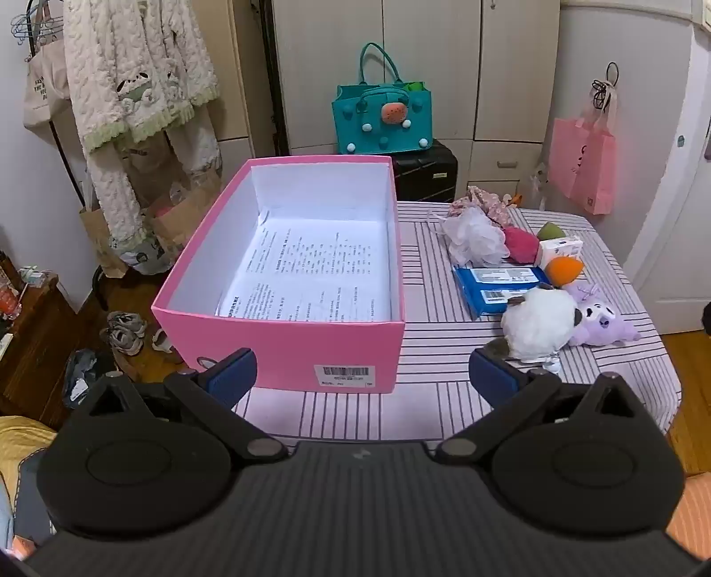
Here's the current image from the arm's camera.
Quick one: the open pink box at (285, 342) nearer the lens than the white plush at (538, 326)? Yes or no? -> yes
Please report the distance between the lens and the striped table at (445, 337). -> 34.6 centimeters
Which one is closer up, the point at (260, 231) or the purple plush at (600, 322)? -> the purple plush at (600, 322)
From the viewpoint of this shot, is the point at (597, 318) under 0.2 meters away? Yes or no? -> no
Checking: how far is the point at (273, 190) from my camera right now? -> 47.2 centimeters
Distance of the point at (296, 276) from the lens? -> 41.7 centimeters
